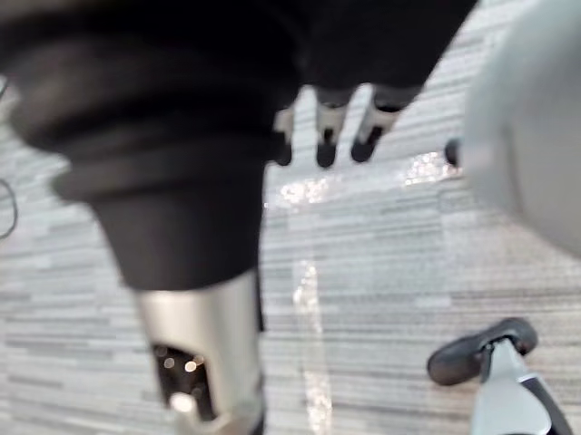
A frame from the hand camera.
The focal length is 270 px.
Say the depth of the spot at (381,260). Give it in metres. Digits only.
0.516
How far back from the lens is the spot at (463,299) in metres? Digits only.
0.470
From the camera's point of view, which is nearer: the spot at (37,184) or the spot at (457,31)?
spot at (457,31)
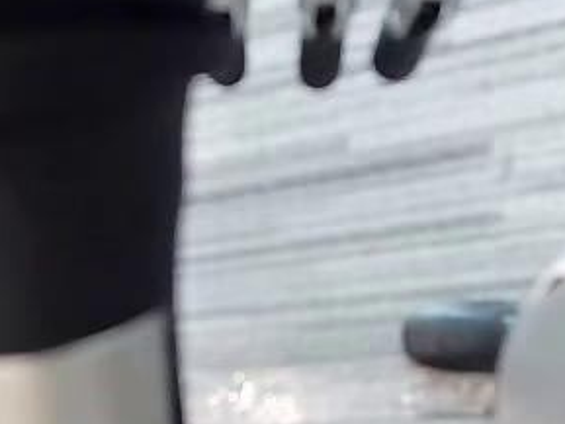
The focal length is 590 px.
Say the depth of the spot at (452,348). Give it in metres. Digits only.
0.540
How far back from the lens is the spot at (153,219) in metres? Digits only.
0.054
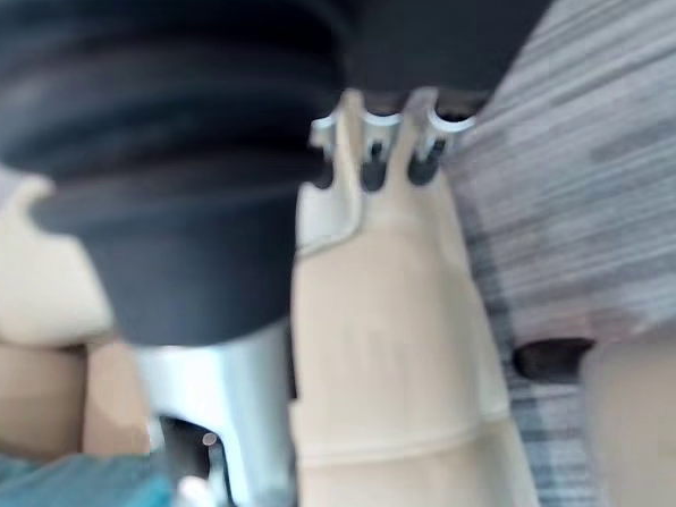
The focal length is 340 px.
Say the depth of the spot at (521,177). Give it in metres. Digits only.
0.640
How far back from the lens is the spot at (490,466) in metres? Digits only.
0.284
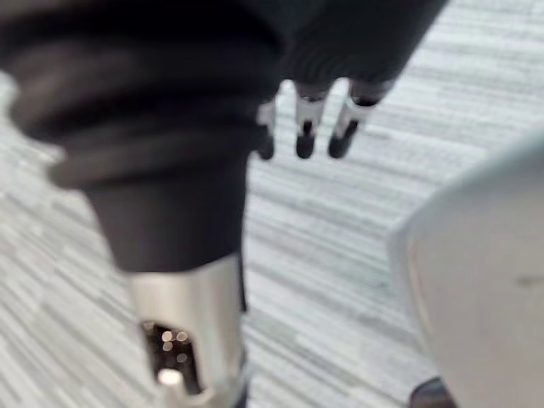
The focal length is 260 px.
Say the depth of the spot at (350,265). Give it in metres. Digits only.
0.549
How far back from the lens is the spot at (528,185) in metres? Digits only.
0.185
